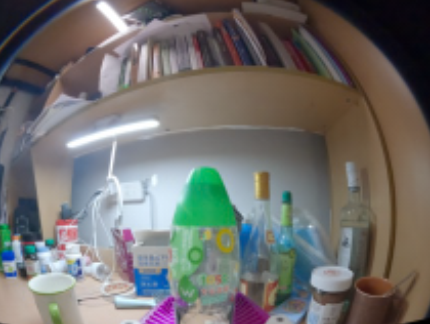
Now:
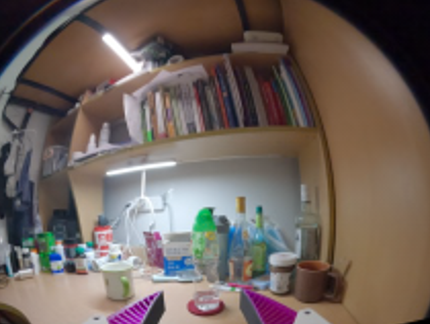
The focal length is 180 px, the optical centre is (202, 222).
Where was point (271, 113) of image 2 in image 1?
[298, 67]
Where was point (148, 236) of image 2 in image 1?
[116, 235]
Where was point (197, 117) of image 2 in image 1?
[194, 61]
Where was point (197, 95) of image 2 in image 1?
[196, 43]
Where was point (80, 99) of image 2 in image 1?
[61, 70]
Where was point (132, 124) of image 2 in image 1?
[106, 80]
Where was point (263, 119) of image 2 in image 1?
[291, 66]
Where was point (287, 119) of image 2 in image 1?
[320, 77]
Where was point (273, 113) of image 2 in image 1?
[300, 68]
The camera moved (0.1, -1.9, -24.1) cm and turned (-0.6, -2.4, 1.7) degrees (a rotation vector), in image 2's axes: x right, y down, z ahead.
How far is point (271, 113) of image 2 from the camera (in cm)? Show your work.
Same point in image 1: (298, 67)
Lens distortion: too large to triangulate
Depth by eye ≈ 46.4 cm
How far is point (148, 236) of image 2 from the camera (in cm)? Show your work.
Same point in image 1: (116, 235)
Lens distortion: too large to triangulate
Depth by eye ≈ 72.4 cm
